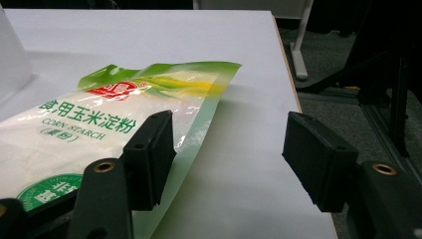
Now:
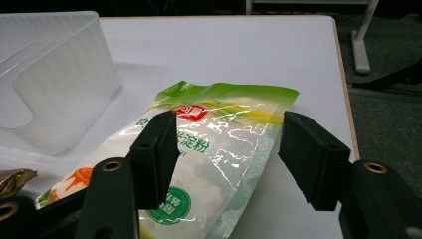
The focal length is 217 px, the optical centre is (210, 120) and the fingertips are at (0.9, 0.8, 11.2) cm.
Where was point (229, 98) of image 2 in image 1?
[164, 73]
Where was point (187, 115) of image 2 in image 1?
[110, 92]
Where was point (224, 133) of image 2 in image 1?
[155, 109]
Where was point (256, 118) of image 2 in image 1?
[193, 88]
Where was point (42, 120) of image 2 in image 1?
out of view
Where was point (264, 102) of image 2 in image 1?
[203, 73]
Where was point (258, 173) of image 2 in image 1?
[193, 151]
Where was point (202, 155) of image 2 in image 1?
[126, 136]
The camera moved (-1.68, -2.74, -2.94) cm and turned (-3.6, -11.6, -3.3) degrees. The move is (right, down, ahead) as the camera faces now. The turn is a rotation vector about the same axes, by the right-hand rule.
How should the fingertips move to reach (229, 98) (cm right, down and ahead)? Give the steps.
Same point in image 1: (164, 73)
Lens distortion: small
Without the rotation = (164, 73) rotated by (3.6, 11.6, 3.3) degrees = (211, 58)
Disparity in y = 58 - 98 = -40 px
Pixels from centre = 58 - 120 = -62 px
Depth = (focal length * move down - pixels from centre * move ahead) / disparity = (217 * (-2.74) - (-62) * (-2.94)) / (-40) = (-594.58 - 182.28) / (-40) = -776.86 / (-40) = 19.4 cm
Right of the camera = (x - centre x) * depth / focal length = (229 - 210) * 19.4 / 217 = 1.7 cm
Down from the camera = (y - centre y) * depth / focal length = (98 - 120) * 19.4 / 217 = -2.0 cm
Offset = (right, down, depth) - fingertips = (1.7, -2.0, 19.4) - (0.9, 0.8, 11.2) = (0.8, -2.8, 8.2) cm
Would the fingertips close on that exact spot? no
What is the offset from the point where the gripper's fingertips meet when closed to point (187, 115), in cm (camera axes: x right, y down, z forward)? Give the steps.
Same point in image 1: (110, 92)
Lens distortion: small
Without the rotation = (110, 92) rotated by (3.6, 11.6, 3.3) degrees = (161, 76)
Disparity in y = 76 - 115 = -39 px
Pixels from centre = 76 - 120 = -44 px
Depth = (focal length * move down - pixels from centre * move ahead) / disparity = (217 * (-2.74) - (-44) * (-2.94)) / (-39) = (-594.58 - 129.36) / (-39) = -723.94 / (-39) = 18.6 cm
Right of the camera = (x - centre x) * depth / focal length = (187 - 210) * 18.6 / 217 = -2.0 cm
Down from the camera = (y - centre y) * depth / focal length = (115 - 120) * 18.6 / 217 = -0.4 cm
Offset = (right, down, depth) - fingertips = (-2.0, -0.4, 18.6) - (0.9, 0.8, 11.2) = (-2.9, -1.2, 7.4) cm
Would the fingertips close on that exact spot? no
